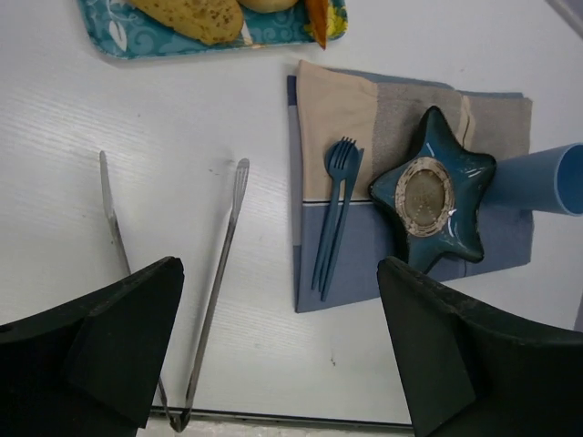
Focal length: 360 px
1. How much is the distance from the blue fork at (339,157) to pixel (232,15)?
Approx. 17.9 cm.
2. Which one is closer to the lens, the blue fork at (339,157) or pixel (232,15), in this image?
Pixel (232,15).
3. Estimate the distance between the camera and pixel (361,167).
Approx. 42.8 cm.
